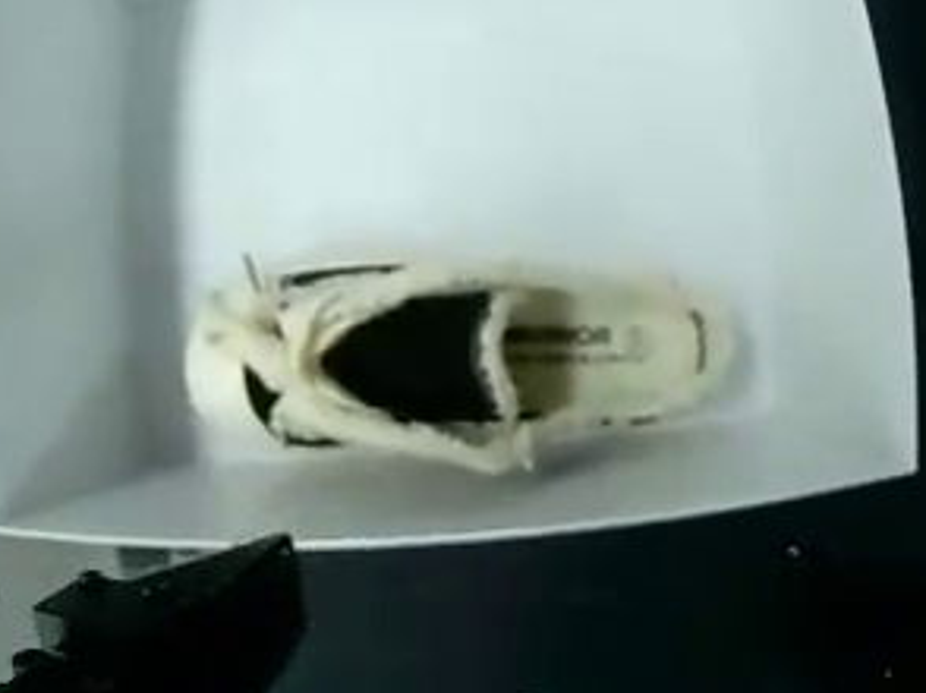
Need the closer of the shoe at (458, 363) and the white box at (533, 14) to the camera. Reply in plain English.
Depth-wise, of the shoe at (458, 363) and the white box at (533, 14), the nearer is the shoe.
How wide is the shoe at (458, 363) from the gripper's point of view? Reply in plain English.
The shoe at (458, 363) is roughly 0.074 m across.
